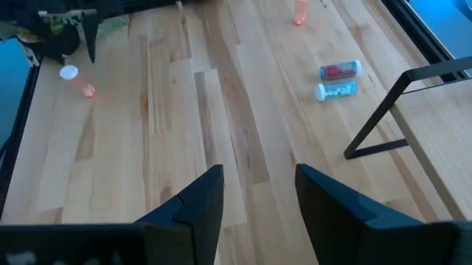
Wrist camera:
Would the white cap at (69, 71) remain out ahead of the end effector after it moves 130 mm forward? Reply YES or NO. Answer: YES
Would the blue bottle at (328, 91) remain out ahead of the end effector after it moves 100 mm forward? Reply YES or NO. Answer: YES
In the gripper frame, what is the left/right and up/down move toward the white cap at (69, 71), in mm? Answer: 296 mm left, 14 mm up
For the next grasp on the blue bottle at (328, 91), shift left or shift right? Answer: right
